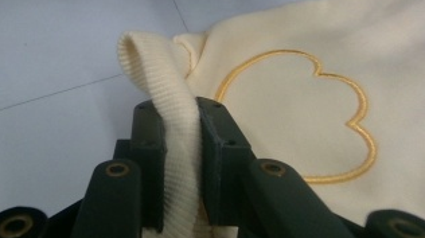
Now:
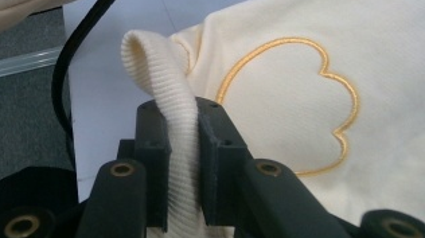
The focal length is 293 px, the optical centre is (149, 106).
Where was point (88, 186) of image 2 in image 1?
[2, 119]
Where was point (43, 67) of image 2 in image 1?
hidden
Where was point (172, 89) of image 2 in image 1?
moved
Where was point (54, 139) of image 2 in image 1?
hidden
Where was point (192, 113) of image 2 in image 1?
moved
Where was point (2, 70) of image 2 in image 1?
out of view
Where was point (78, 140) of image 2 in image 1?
out of view
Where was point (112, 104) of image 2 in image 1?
[38, 7]
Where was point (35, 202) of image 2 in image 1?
out of view
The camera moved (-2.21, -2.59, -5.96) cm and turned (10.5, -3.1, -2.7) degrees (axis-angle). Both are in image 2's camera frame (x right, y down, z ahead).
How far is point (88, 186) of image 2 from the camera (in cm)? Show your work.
Same point in image 1: (2, 119)
Lens distortion: small
Corrected for the turn = (2, 119) rotated by (-10.5, 3.1, 2.7) degrees = (17, 166)
Shift in x = 17 - 88 = -71 px
Pixels from centre = 17 - 149 = -132 px
Depth = (focal length * move right - pixels from centre * move ahead) / shift = (293 * (-2.21) - (-132) * (-5.96)) / (-71) = (-647.53 - 786.72) / (-71) = -1434.25 / (-71) = 20.2 cm
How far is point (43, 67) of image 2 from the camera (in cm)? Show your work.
Same point in image 1: hidden, so can't triangulate
Depth: about 117.4 cm
